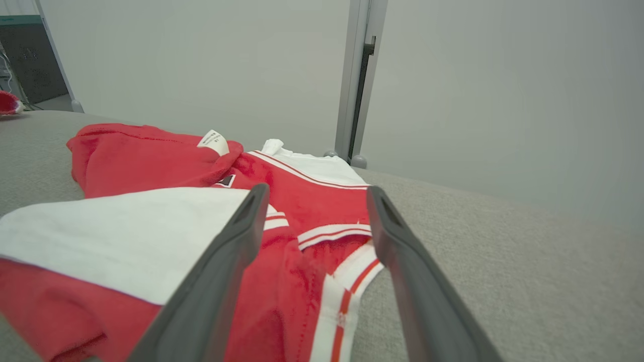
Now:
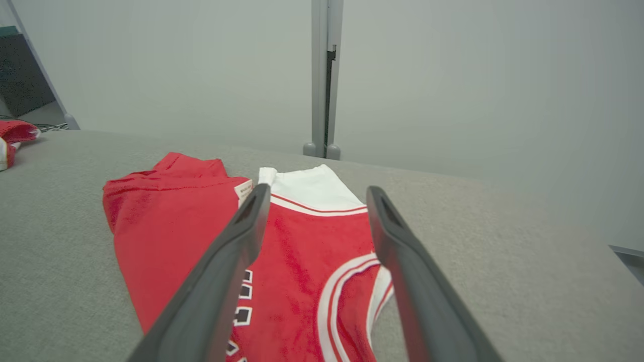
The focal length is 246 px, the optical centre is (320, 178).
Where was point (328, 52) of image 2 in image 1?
[365, 45]
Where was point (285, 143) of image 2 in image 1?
[303, 149]
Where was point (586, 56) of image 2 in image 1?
out of view
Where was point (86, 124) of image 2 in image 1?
[92, 109]
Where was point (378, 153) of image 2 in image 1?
[411, 169]
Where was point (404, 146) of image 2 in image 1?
[444, 164]
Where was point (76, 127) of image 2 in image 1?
[83, 116]
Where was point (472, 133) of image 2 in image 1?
[532, 155]
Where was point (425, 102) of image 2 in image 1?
[477, 113]
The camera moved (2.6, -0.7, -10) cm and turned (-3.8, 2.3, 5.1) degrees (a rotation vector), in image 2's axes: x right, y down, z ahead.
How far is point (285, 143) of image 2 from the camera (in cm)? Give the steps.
Match in image 1: (303, 149)
Lens distortion: small
With the camera's turn undone = (303, 149) rotated by (3.8, -2.3, -5.1) degrees = (290, 134)
Parallax in y = 134 - 143 = -9 px, too small to triangulate
Estimated depth ≈ 72.6 cm
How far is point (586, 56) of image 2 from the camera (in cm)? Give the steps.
Match in image 1: out of view, so can't triangulate
Estimated depth ≈ 44.5 cm
